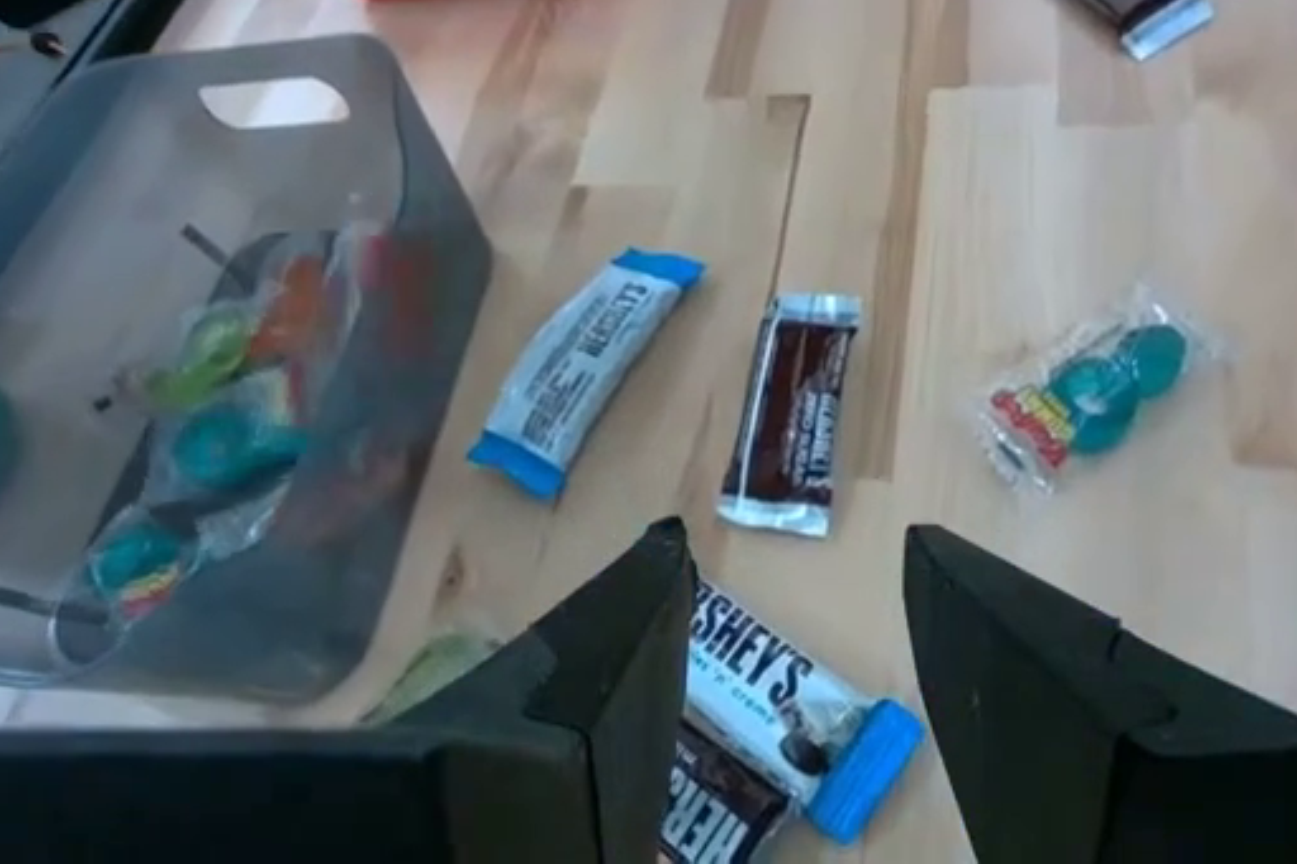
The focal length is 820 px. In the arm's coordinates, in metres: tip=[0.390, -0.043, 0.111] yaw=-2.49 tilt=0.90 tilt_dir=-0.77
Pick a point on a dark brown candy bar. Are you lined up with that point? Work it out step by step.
Dark brown candy bar: at (781, 467)
Where the gripper would land if lowered vertically: (849, 713)
Error right in the image ≈ -0.014 m
Error up in the image ≈ 0.067 m
Image right, in the arm's axes = (cos(yaw), sin(yaw)) = (cos(-2.49), sin(-2.49)) = (-0.795, -0.606)
Image up, in the arm's axes = (-sin(yaw), cos(yaw)) = (0.606, -0.795)
Move = error right × image right + error up × image up = -0.014 × (-0.795, -0.606) + 0.067 × (0.606, -0.795) = (0.052, -0.045) m
Target = tip + move = (0.390, -0.043) + (0.052, -0.045) = (0.442, -0.088) m
Length of the move = √(0.052² + (-0.045)²) = 0.069 m
Lined up (within 0.02 m)? 0.069 ≥ 0.02, so no
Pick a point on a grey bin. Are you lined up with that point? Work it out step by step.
Grey bin: at (67, 277)
Where the gripper would land if lowered vertically: (849, 713)
Error right in the image ≈ -0.273 m
Error up in the image ≈ 0.159 m
Image right, in the arm's axes = (cos(yaw), sin(yaw)) = (cos(-2.49), sin(-2.49)) = (-0.795, -0.606)
Image up, in the arm's axes = (-sin(yaw), cos(yaw)) = (0.606, -0.795)
Move = error right × image right + error up × image up = -0.273 × (-0.795, -0.606) + 0.159 × (0.606, -0.795) = (0.313, 0.039) m
Target = tip + move = (0.390, -0.043) + (0.313, 0.039) = (0.703, -0.004) m
Length of the move = √(0.313² + 0.039²) = 0.315 m
Lined up (within 0.02 m)? 0.315 ≥ 0.02, so no
